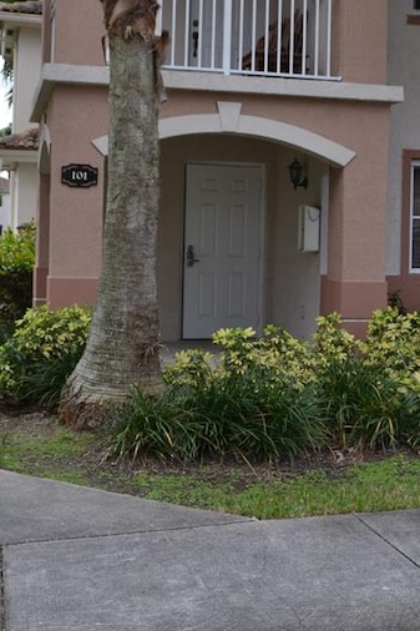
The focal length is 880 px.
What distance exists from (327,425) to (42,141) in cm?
627

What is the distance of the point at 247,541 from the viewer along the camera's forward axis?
200 inches

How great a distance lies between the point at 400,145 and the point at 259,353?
4.56 meters

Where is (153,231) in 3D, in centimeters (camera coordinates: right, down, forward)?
(-46, -70, 730)

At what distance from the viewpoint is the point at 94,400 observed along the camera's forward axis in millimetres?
7278

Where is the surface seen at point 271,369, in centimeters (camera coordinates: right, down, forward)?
(53, 46, 770)

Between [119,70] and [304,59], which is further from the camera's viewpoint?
[304,59]

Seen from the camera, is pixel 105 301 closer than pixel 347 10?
Yes

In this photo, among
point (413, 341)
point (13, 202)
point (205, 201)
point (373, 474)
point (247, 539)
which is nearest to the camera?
point (247, 539)

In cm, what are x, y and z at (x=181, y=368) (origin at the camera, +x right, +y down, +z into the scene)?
(-24, 45, 769)

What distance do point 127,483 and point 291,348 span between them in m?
2.71

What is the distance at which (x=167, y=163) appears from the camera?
12.1 meters

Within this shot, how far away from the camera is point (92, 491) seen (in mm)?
5991

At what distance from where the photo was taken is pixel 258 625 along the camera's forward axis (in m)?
4.03

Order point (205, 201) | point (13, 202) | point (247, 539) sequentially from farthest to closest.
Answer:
1. point (13, 202)
2. point (205, 201)
3. point (247, 539)

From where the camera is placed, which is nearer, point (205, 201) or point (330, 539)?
point (330, 539)

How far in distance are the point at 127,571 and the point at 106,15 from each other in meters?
4.55

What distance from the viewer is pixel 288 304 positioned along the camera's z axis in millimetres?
12032

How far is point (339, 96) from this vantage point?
9.71 m

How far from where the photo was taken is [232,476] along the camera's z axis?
646cm

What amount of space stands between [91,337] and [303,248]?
4144mm

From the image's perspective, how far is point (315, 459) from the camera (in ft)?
22.7

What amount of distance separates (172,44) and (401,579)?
311 inches
